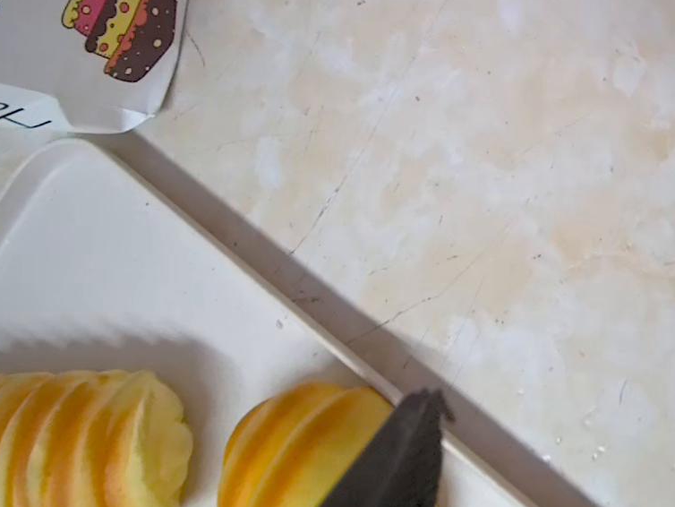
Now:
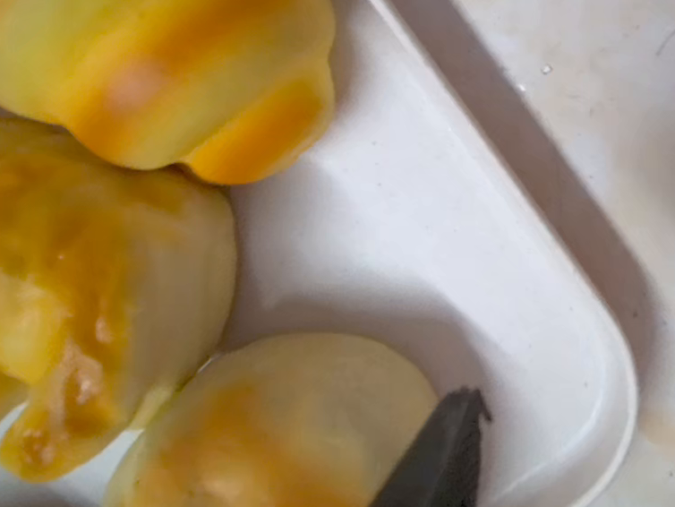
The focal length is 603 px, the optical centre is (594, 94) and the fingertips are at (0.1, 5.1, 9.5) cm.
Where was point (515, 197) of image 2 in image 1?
out of view
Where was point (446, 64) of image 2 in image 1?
[499, 462]
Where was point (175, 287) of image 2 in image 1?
out of view
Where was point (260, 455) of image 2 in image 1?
out of view
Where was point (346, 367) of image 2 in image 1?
out of view
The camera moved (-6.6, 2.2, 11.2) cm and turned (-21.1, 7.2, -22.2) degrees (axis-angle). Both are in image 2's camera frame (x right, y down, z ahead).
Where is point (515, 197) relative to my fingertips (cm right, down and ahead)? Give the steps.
In image 1: out of view, so can't triangulate
Depth by eye ≈ 15.7 cm
Right of the camera ≈ -2.1 cm
Down from the camera ≈ 2.5 cm
Offset = (right, down, depth) − fingertips = (-2.1, 2.5, 15.7) − (0.1, 5.1, 9.5) = (-2.2, -2.6, 6.2) cm
Is that point where the fingertips would close? no
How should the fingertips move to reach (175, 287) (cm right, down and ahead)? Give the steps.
In image 1: out of view, so can't triangulate
Depth by eye ≈ 13.6 cm
Right of the camera ≈ -9.5 cm
Down from the camera ≈ 4.1 cm
Offset = (right, down, depth) − fingertips = (-9.5, 4.1, 13.6) − (0.1, 5.1, 9.5) = (-9.6, -1.0, 4.1) cm
Is that point where the fingertips would close? no
